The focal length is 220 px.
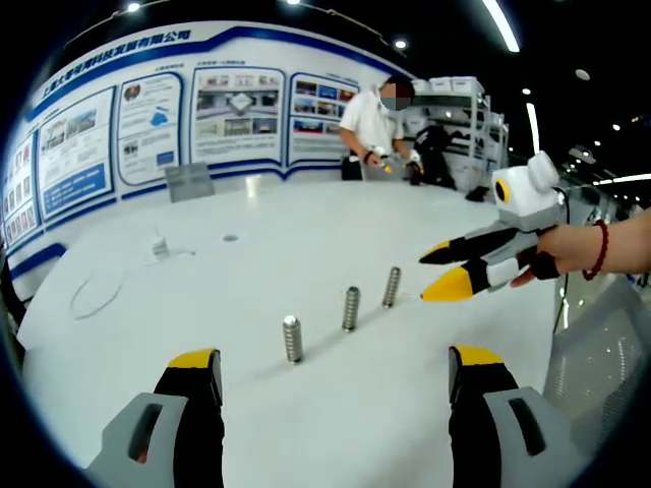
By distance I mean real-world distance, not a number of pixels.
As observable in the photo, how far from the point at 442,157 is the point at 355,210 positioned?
1.991 meters

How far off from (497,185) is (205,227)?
62.4cm

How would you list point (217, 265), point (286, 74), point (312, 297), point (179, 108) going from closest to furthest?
point (312, 297), point (217, 265), point (179, 108), point (286, 74)

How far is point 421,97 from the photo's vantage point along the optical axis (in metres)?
1.924

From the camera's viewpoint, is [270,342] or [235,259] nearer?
[270,342]

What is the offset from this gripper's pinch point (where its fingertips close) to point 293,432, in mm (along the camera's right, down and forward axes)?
(-34, 90, 11)

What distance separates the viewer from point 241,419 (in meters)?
0.129

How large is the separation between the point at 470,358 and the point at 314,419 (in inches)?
5.32

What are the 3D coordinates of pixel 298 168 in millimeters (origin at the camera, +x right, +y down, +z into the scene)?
(-373, -927, 2321)

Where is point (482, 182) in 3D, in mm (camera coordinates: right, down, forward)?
(1883, -834, 2110)

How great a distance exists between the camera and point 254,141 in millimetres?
1892

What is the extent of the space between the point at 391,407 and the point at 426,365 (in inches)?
2.57

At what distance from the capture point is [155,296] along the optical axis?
251 mm

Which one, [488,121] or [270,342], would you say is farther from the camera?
[488,121]

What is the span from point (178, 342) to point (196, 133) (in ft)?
6.782

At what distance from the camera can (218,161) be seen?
1.760 metres

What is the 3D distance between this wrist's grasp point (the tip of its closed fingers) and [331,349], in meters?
0.109

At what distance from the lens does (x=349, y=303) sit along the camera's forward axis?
0.731ft

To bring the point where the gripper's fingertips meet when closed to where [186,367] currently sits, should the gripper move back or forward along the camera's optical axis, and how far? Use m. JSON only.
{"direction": "back", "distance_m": 0.049}

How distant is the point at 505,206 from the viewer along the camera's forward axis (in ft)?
0.576

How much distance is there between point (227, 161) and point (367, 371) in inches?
85.83

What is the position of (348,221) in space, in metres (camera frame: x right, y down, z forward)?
(0.048, -0.080, 0.601)

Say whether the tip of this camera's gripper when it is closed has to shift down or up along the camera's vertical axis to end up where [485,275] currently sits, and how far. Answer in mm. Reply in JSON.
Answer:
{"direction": "up", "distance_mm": 36}

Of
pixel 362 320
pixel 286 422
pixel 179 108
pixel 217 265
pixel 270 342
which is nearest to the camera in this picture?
pixel 286 422

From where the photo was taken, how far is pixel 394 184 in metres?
1.395

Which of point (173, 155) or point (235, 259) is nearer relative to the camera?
point (235, 259)

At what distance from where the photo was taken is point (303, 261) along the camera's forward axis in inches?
15.02
